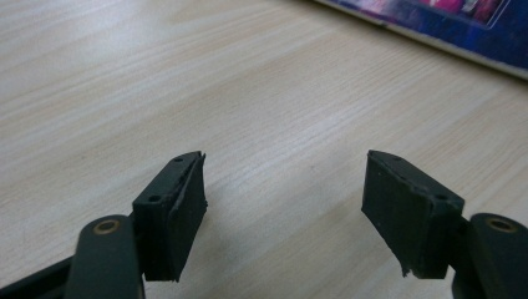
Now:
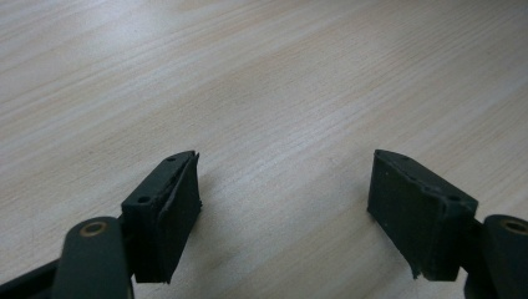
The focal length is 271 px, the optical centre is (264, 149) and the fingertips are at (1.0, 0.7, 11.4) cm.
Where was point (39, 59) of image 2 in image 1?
[30, 64]
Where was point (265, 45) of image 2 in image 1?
[253, 58]
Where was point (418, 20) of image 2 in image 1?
[392, 40]
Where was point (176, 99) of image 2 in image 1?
[167, 107]
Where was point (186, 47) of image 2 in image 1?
[177, 58]
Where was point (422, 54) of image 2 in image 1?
[397, 72]
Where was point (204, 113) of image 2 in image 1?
[195, 122]
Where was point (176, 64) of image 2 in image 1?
[167, 73]
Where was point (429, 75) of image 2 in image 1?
[402, 91]
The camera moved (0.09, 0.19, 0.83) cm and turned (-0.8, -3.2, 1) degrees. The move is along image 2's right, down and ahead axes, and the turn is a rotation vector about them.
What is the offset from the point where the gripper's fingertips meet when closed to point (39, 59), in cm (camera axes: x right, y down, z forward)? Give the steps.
In image 1: (30, 64)
Lens distortion: small
Without the rotation = (30, 64) rotated by (0.8, 3.2, -1) degrees = (53, 68)
Parallax in x = 53 − 39 = 14 px
Pixels from centre = 53 − 264 = -211 px
Depth = (focal length × move right − pixels from centre × move ahead) / parallax = (271 × 0.09 − (-211) × 0.83) / 14 = (24.39 − (-175.13)) / 14 = 199.52 / 14 = 14.3 cm
Right of the camera = (x − centre x) × depth / focal length = (39 − 264) × 14.3 / 271 = -11.9 cm
Down from the camera = (y − centre y) × depth / focal length = (59 − 149) × 14.3 / 271 = -4.7 cm
From the fingertips = (right, down, depth) − fingertips = (-11.9, -4.7, 14.3) − (1.0, 0.7, 11.4) = (-12.9, -5.4, 2.9) cm
Between the fingers? no
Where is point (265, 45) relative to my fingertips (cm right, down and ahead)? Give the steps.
In image 1: (253, 58)
Lens distortion: small
Without the rotation = (253, 58) rotated by (0.8, 3.2, -1) degrees = (266, 54)
Parallax in y = 54 − 45 = 9 px, too small to triangulate
Depth by eye ≈ 13.9 cm
Right of the camera = (x − centre x) × depth / focal length = (265 − 264) × 13.9 / 271 = 0.1 cm
Down from the camera = (y − centre y) × depth / focal length = (45 − 149) × 13.9 / 271 = -5.3 cm
From the fingertips = (right, down, depth) − fingertips = (0.1, -5.3, 13.9) − (1.0, 0.7, 11.4) = (-0.9, -6.0, 2.5) cm
Between the fingers? no
